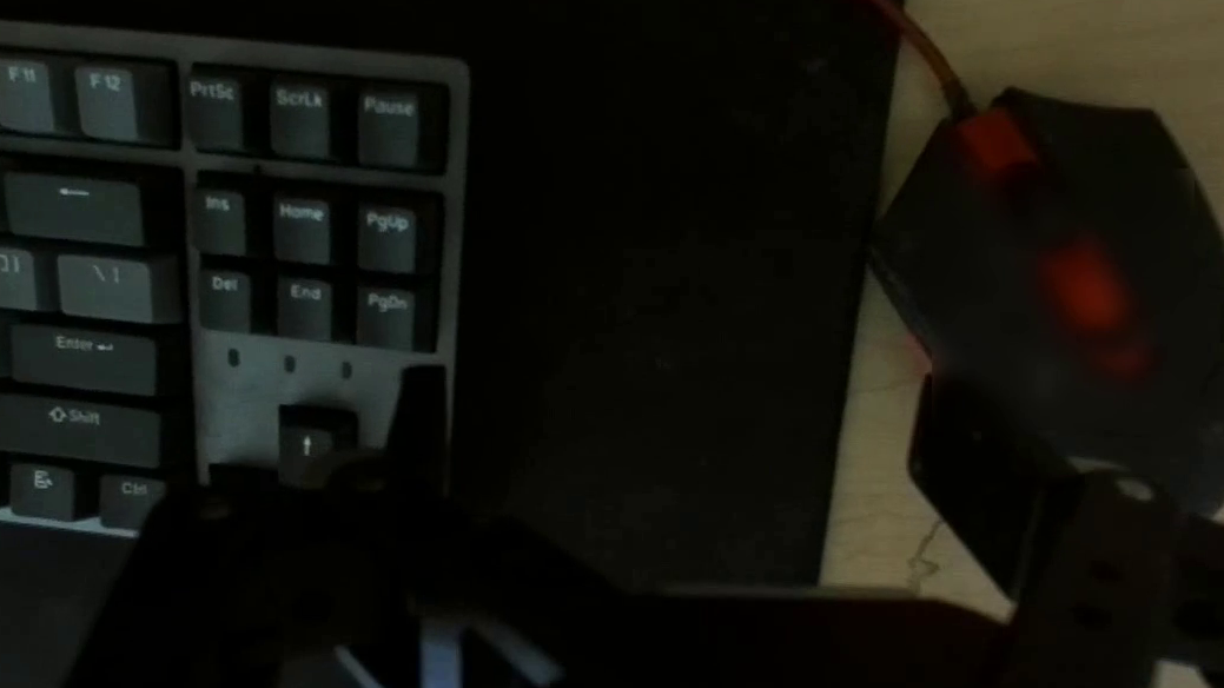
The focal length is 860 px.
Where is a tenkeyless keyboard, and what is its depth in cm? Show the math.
Pixel: (116, 272)
Opposite edges: (87, 528), (126, 32)
Apparent size = √((126 − 87)² + (528 − 32)²) = 498 px
True size ≈ 12.1 cm
Distance from the camera = focal length × true size / apparent size = 860 × 12.1 / 498 = 20.9 cm
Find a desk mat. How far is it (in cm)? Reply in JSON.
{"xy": [657, 283], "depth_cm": 22.2}
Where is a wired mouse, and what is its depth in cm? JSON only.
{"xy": [1082, 302], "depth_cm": 18.3}
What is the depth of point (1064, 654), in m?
0.08
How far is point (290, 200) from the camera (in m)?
0.18
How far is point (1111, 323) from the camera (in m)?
0.18
